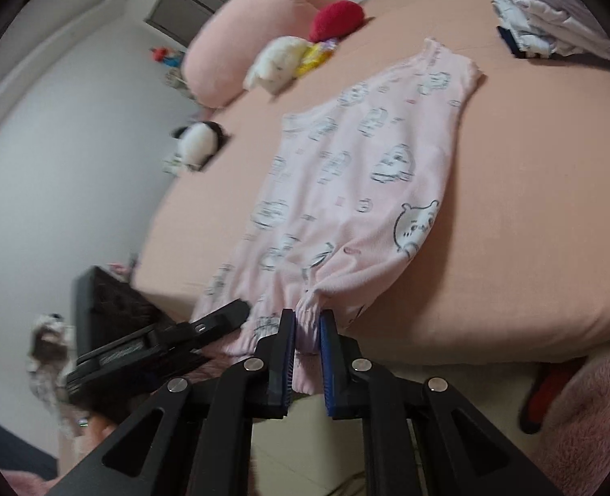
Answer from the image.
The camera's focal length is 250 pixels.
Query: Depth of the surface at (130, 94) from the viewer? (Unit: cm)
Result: approx. 143.2 cm
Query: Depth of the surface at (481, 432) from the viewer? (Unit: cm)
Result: approx. 4.1 cm
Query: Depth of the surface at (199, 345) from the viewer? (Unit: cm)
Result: approx. 11.9 cm
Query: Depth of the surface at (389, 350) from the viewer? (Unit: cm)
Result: approx. 14.0 cm
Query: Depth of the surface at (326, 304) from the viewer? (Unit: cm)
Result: approx. 12.3 cm
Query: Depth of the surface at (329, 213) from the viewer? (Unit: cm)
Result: approx. 19.9 cm
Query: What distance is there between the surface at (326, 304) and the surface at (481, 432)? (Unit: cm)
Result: approx. 9.3 cm
